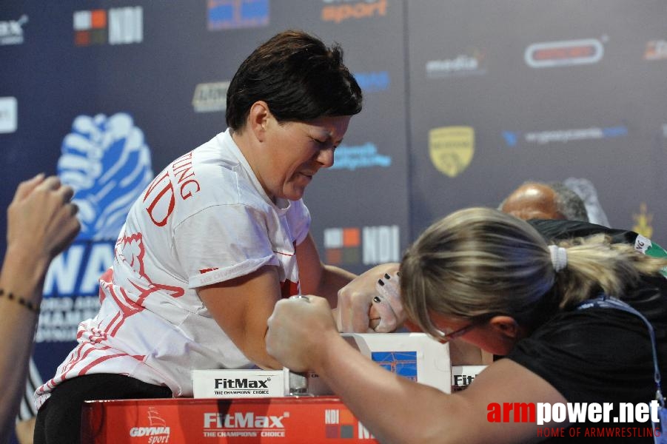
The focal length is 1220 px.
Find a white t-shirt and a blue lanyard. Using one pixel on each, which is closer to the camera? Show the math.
White t-shirt: pixel (180, 261), depth ≈ 189.1 cm
Blue lanyard: pixel (630, 309), depth ≈ 166.9 cm
Compare the depths: 166.9 < 189.1
Answer: blue lanyard
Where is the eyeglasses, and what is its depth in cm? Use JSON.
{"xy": [455, 333], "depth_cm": 170.5}
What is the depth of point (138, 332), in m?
1.917
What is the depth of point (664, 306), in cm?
172.2
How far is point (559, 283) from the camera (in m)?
1.714
